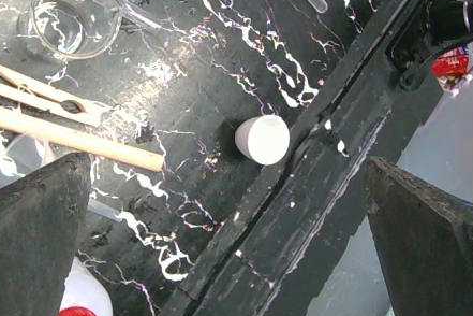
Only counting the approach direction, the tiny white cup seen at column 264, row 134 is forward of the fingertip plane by 0.17 m.
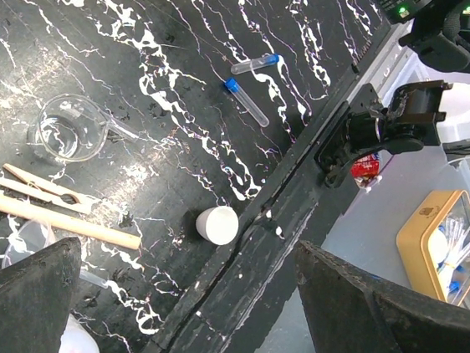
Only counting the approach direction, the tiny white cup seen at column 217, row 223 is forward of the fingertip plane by 0.17 m.
